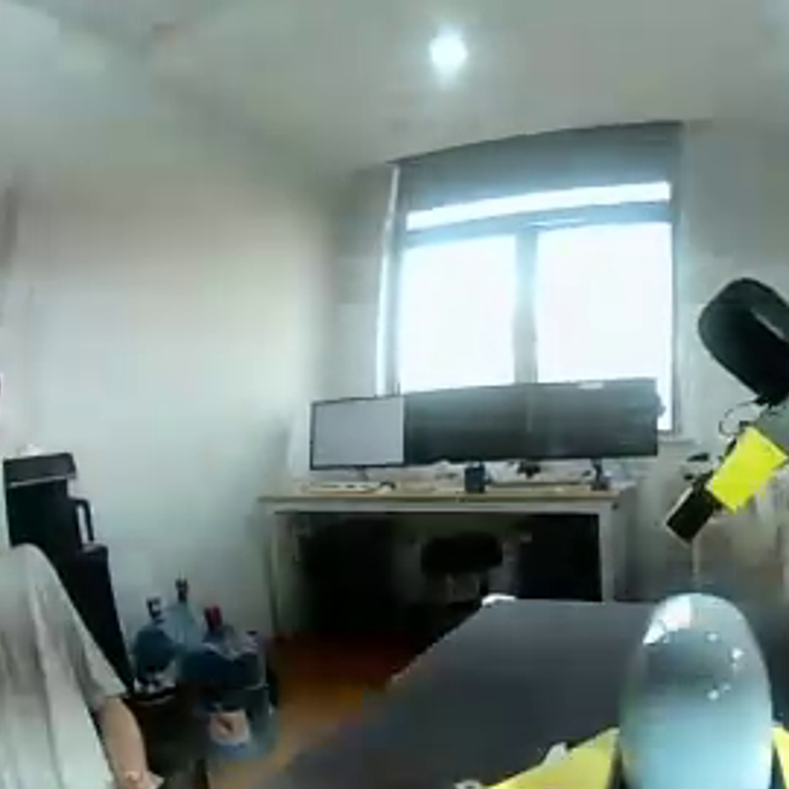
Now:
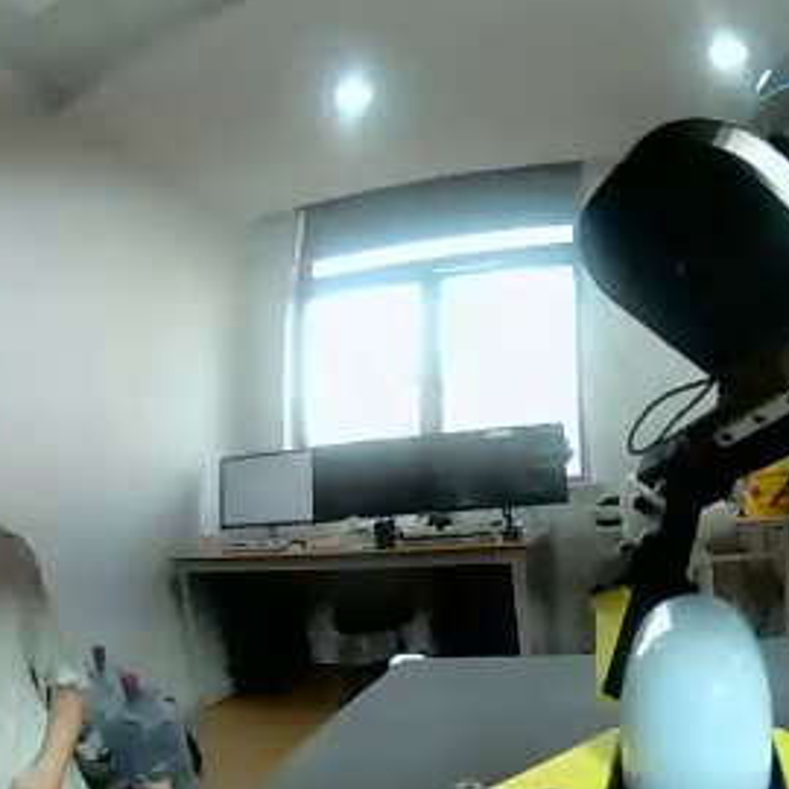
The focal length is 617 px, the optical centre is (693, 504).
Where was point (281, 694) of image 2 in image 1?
[367, 628]
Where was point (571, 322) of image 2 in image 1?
[667, 279]
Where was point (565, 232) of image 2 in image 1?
[663, 189]
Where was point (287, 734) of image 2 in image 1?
[368, 671]
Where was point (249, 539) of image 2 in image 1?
[339, 480]
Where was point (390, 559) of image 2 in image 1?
[476, 505]
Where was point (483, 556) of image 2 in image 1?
[570, 505]
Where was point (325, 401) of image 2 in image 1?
[420, 348]
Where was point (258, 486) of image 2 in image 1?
[349, 430]
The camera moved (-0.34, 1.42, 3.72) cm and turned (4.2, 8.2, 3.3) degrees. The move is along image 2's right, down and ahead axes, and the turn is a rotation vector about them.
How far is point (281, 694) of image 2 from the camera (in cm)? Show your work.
Same point in image 1: (367, 628)
Lens distortion: too large to triangulate
Estimated depth ≈ 231.2 cm
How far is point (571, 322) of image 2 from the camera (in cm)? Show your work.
Same point in image 1: (667, 279)
Lens distortion: too large to triangulate
Estimated depth ≈ 275.2 cm
